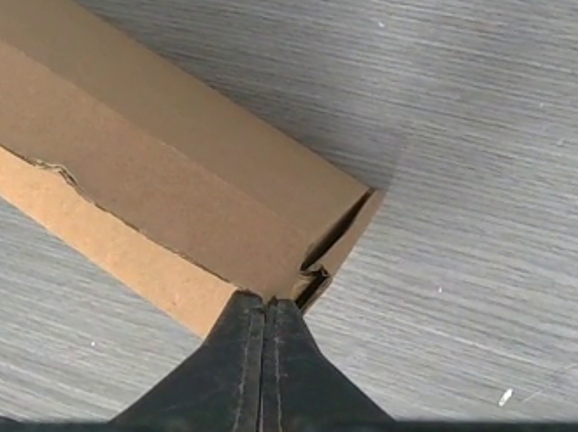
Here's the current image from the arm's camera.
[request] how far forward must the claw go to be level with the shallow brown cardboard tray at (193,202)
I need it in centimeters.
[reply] 2.6 cm.
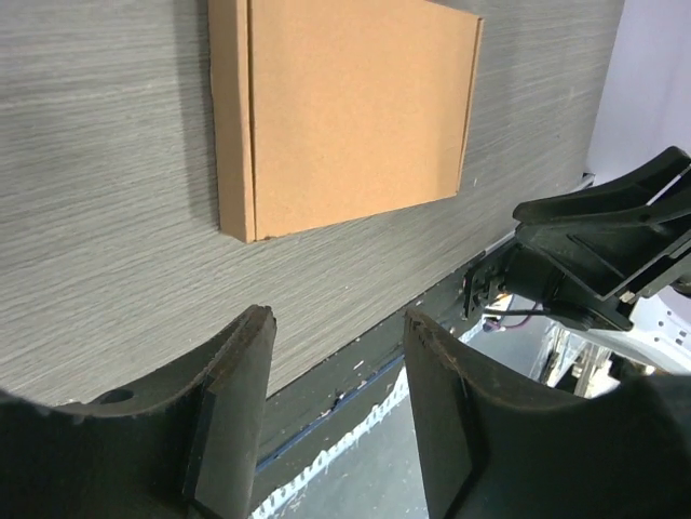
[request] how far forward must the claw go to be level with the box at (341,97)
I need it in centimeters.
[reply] 13.8 cm.
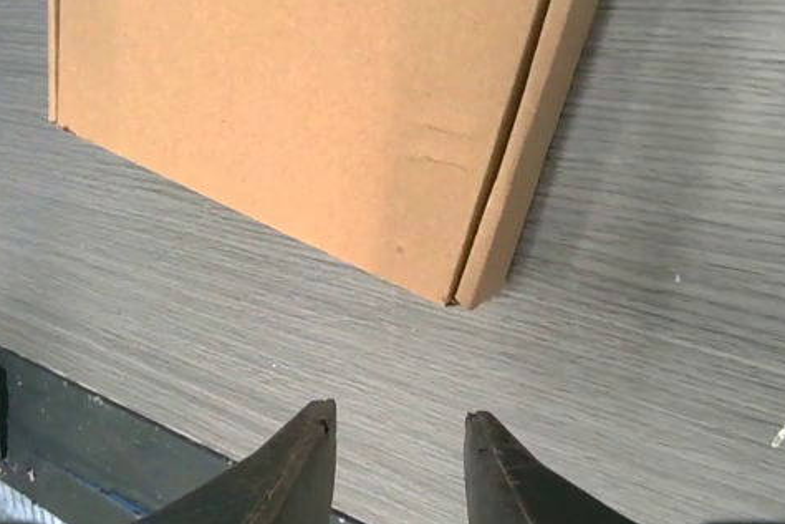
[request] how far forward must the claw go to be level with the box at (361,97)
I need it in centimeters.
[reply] 9.3 cm.
